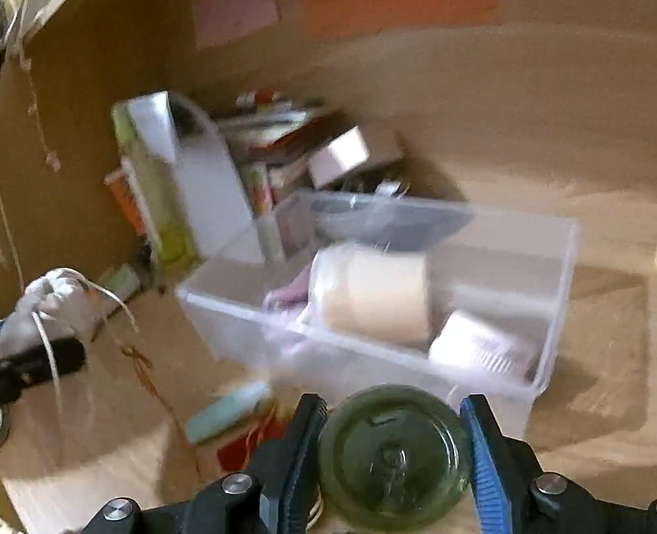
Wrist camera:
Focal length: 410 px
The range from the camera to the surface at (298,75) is 0.441 metres.
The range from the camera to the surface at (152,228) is 0.467 metres.
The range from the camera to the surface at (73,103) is 0.430 metres.
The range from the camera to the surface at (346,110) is 0.436 metres.
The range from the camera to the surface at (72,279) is 0.204 metres.
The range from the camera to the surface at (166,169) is 0.461 metres.
